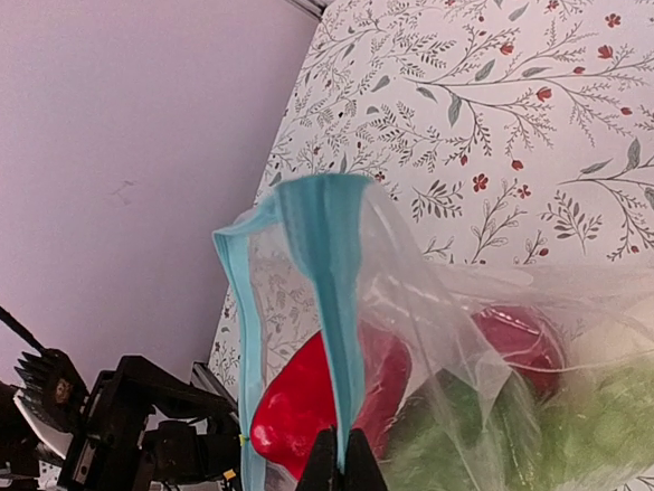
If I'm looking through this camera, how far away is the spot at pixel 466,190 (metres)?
0.336 m.
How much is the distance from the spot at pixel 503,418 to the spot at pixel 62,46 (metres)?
0.686 m.
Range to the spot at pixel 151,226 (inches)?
22.9 in.
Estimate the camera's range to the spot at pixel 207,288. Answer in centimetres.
66.3 cm.
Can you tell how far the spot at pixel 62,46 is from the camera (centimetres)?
42.5 cm.
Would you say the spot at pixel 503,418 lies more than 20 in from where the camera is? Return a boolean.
False
